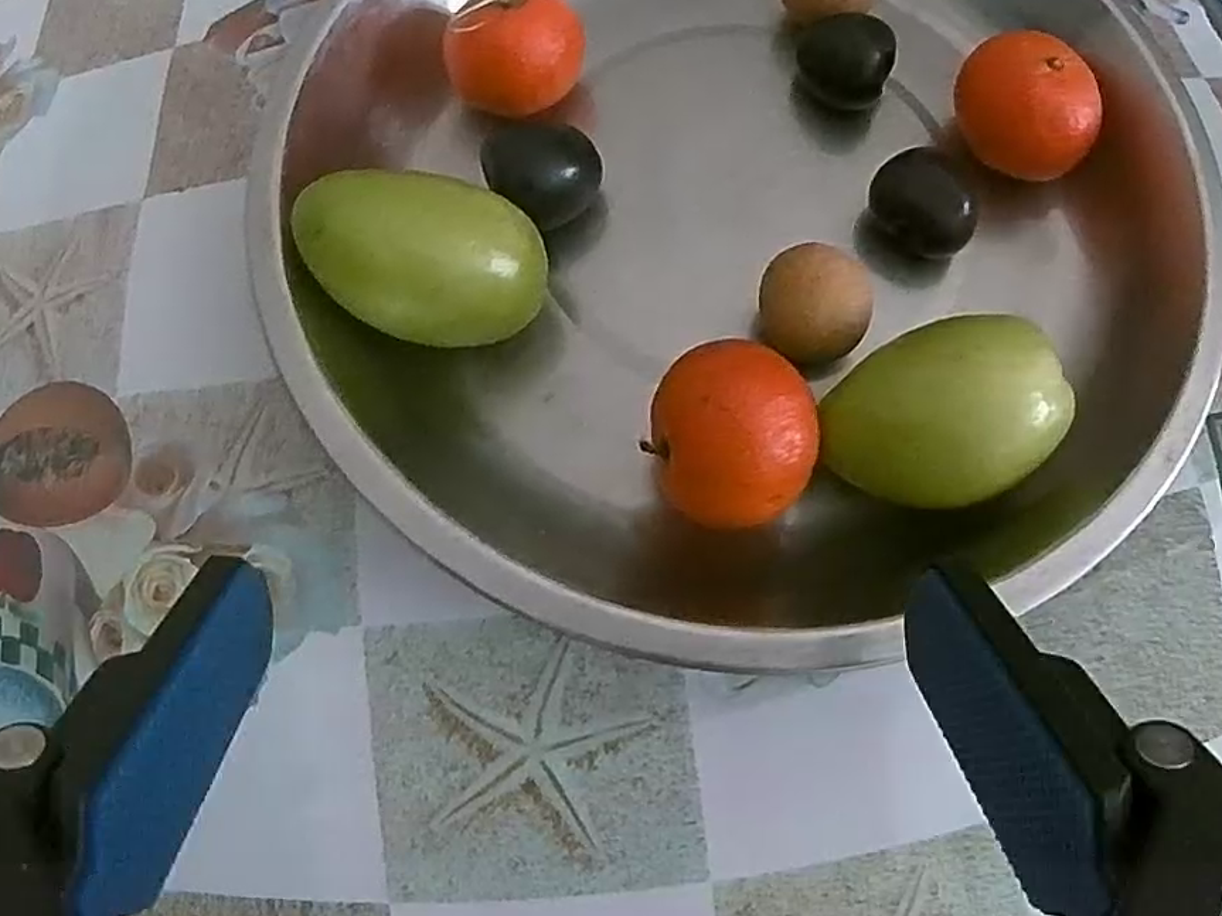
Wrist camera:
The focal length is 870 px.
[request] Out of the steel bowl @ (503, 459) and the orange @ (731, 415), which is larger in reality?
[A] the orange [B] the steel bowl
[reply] B
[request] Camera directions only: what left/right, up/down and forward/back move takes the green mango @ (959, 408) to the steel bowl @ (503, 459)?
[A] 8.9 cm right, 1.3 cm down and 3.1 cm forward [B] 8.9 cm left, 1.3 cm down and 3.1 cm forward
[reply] B
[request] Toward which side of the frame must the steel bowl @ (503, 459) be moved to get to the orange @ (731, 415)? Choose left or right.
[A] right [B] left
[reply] A
